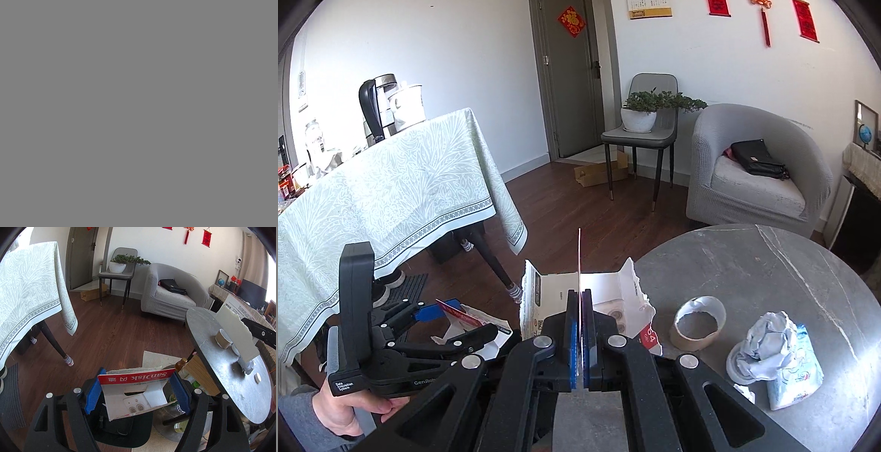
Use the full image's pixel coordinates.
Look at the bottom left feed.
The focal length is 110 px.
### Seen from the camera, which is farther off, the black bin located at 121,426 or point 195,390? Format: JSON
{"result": "black bin located at 121,426"}

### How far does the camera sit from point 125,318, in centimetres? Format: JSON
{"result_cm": 114.6}

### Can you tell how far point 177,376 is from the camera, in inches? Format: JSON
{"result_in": 3.8}

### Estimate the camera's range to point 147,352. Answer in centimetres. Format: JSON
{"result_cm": 83.6}

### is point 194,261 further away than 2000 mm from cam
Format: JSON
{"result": false}

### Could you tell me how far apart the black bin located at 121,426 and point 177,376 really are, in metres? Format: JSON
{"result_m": 0.528}

